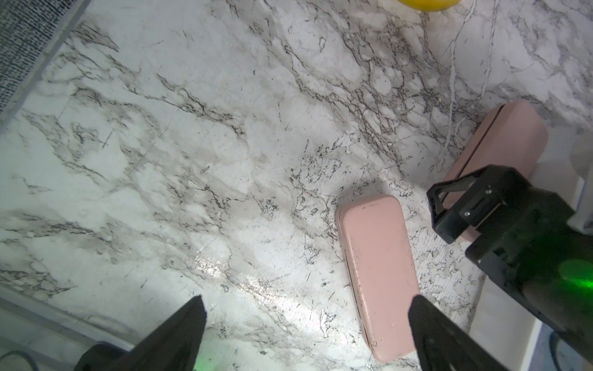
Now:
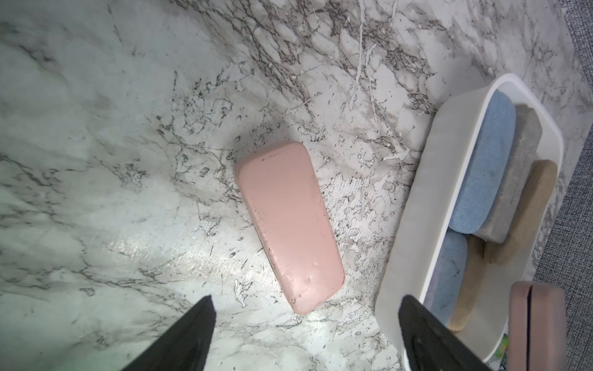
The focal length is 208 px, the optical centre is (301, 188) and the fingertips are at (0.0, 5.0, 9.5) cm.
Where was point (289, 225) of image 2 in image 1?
[379, 267]
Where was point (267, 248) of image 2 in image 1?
[356, 285]
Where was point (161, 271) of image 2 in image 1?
[271, 285]
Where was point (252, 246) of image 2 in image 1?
[340, 281]
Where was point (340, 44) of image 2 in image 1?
[431, 118]
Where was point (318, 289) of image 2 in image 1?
[399, 340]
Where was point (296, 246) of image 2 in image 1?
[383, 289]
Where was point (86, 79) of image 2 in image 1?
[257, 144]
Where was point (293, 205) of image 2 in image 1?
[384, 249]
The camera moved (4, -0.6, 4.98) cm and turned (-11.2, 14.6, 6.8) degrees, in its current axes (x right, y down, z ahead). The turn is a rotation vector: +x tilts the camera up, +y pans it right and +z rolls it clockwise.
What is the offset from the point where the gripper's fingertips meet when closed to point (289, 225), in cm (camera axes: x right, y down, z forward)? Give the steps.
Match in image 1: (379, 267)
Lens distortion: small
With the camera's turn undone = (379, 267) rotated by (11.2, -14.6, -6.8) degrees = (326, 214)
Shift in x = 326 - 289 = 37 px
Pixels from centre = 326 - 301 = 25 px
Depth = (focal length · move right - pixels from centre · move ahead) / shift = (208 · 4 - 25 · 4.98) / 37 = (832 - 124.5) / 37 = 707.5 / 37 = 19.1 cm
Right of the camera ≈ -1.1 cm
Down from the camera ≈ 3.2 cm
From the fingertips = (right, down, depth) - fingertips = (-1.1, 3.2, 19.1) - (0.0, 5.0, 9.5) = (-1.1, -1.8, 9.6) cm
Between the fingers? no
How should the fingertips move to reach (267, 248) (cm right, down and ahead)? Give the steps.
Match in image 1: (356, 285)
Lens distortion: small
With the camera's turn undone = (356, 285) rotated by (11.2, -14.6, -6.8) degrees = (308, 233)
Shift in x = 308 - 267 = 41 px
Pixels from centre = 308 - 301 = 7 px
Depth = (focal length · move right - pixels from centre · move ahead) / shift = (208 · 4 - 7 · 4.98) / 41 = (832 - 34.86) / 41 = 797.14 / 41 = 19.4 cm
Right of the camera ≈ -3.3 cm
Down from the camera ≈ 5.3 cm
From the fingertips = (right, down, depth) - fingertips = (-3.3, 5.3, 19.4) - (0.0, 5.0, 9.5) = (-3.3, 0.3, 9.9) cm
Between the fingers? no
